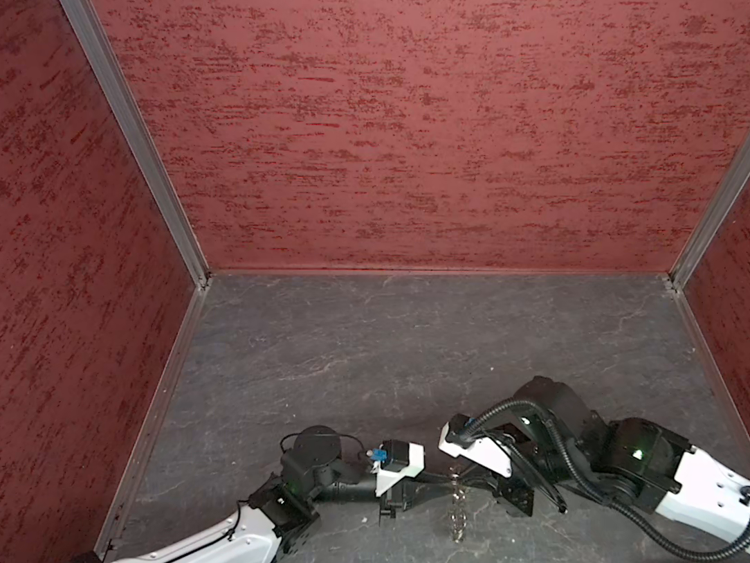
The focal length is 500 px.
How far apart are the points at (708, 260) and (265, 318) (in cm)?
104.6
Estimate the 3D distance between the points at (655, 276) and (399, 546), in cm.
88.7
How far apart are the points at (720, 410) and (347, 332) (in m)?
0.803
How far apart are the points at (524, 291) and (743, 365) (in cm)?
48.3
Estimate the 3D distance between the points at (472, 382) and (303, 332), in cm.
39.5
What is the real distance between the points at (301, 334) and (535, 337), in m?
0.526
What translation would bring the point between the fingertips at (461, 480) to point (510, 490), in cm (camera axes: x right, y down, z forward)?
5.2, -1.7, -9.0
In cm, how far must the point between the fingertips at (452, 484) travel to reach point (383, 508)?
10.8
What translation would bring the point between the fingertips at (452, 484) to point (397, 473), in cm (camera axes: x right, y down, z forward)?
-7.2, -4.0, -8.1
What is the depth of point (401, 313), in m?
1.162
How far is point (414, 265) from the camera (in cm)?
126.5
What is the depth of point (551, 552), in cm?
82.9
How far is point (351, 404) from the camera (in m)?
1.007
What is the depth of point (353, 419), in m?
0.988
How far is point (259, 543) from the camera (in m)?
0.569
